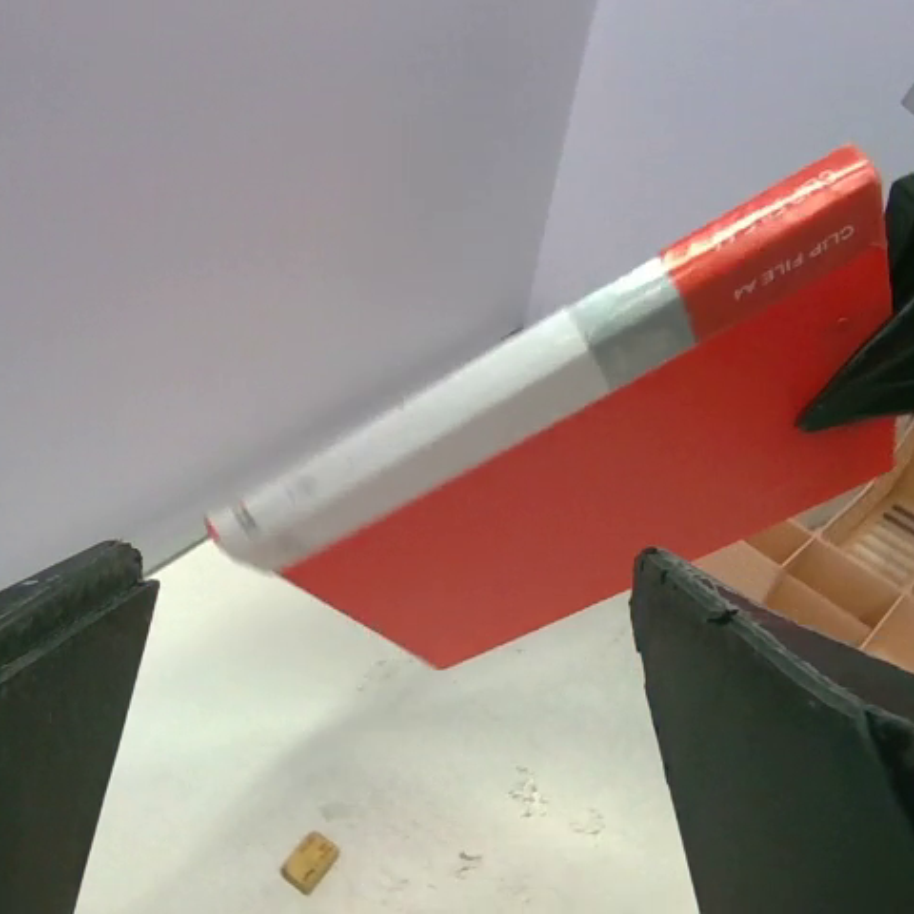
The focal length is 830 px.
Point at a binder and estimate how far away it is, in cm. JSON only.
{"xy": [604, 442], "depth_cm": 40.5}
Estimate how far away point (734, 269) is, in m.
0.333
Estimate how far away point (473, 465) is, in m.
0.362
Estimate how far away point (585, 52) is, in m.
0.913
